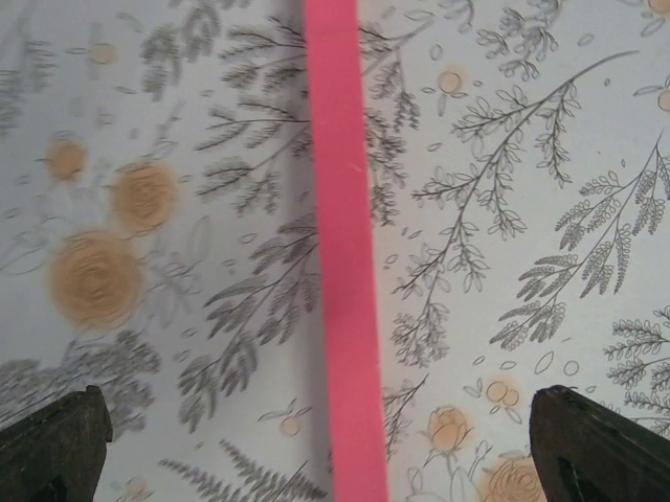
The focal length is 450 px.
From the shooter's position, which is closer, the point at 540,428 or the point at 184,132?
the point at 540,428

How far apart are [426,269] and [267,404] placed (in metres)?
0.09

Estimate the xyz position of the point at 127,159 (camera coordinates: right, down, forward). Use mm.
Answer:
(-90, -39, 189)

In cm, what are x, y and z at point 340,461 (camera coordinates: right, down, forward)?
(0.2, 8.5, 18.3)

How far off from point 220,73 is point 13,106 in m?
0.09

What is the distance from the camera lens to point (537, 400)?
0.310ft

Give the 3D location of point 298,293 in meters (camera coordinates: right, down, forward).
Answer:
(-0.016, 0.018, 0.191)

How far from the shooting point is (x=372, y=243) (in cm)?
19.5

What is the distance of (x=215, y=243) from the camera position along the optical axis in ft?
0.62

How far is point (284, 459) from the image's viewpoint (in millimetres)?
191

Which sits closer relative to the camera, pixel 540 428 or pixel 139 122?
pixel 540 428

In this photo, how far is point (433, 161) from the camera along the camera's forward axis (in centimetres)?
19.2

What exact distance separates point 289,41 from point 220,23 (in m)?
0.03

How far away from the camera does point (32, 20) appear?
0.19 m

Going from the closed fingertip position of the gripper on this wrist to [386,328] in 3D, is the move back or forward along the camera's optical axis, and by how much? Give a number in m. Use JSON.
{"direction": "forward", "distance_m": 0.097}

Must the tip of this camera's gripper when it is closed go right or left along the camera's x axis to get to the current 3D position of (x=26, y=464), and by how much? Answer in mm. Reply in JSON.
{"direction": "left", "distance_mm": 44}

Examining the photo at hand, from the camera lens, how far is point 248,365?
0.19m

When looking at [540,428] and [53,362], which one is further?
[53,362]

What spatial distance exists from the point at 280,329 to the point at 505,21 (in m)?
0.16

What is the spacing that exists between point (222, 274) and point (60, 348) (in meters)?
0.08

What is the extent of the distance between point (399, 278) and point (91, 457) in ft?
0.43

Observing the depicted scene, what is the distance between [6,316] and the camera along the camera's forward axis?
0.19 m

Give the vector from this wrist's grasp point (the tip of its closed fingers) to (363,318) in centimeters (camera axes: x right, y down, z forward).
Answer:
(1.5, -0.7, 8.9)

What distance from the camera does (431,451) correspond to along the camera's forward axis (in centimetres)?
19.3

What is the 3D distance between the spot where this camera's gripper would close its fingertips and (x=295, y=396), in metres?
0.10
